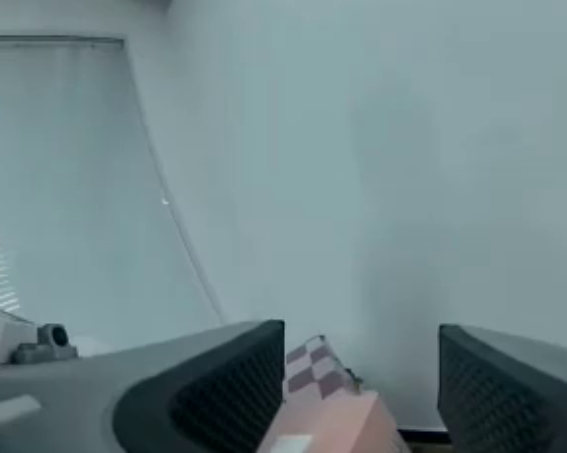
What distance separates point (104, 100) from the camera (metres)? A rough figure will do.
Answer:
1.26 metres.
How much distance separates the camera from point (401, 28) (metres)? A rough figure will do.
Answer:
0.63 metres.
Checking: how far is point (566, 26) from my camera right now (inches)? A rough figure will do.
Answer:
14 inches.
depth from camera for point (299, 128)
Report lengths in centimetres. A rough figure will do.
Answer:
100 centimetres.
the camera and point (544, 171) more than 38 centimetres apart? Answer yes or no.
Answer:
Yes.
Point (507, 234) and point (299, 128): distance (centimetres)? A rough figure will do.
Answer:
74 centimetres.
